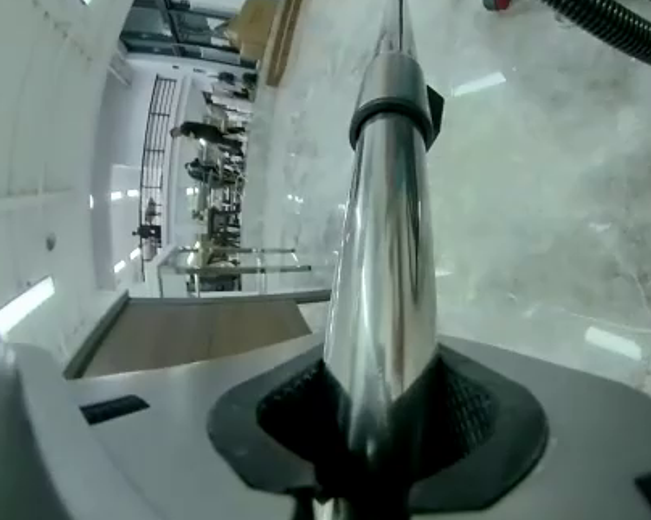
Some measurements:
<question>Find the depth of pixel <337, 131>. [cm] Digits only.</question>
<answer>95.1</answer>
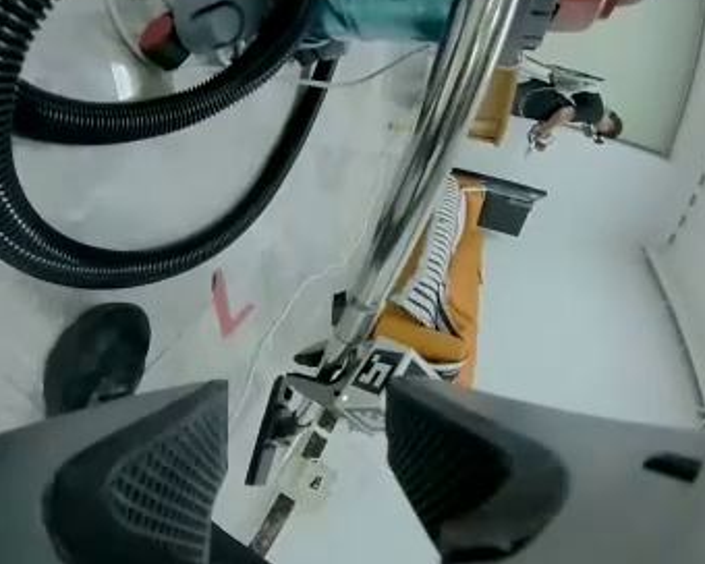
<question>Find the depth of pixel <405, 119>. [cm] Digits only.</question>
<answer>148.0</answer>
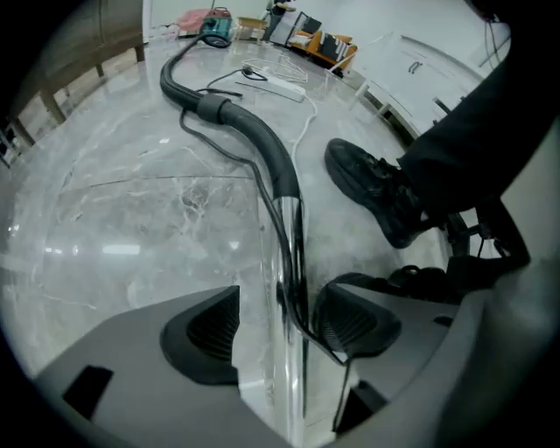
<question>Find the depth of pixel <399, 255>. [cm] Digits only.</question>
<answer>23.4</answer>
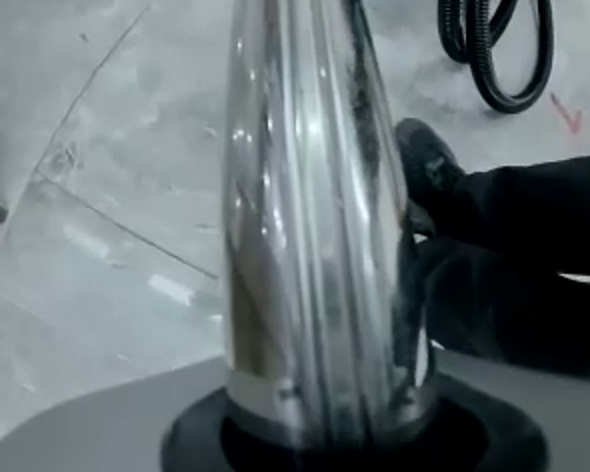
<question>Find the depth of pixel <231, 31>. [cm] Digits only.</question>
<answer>37.0</answer>
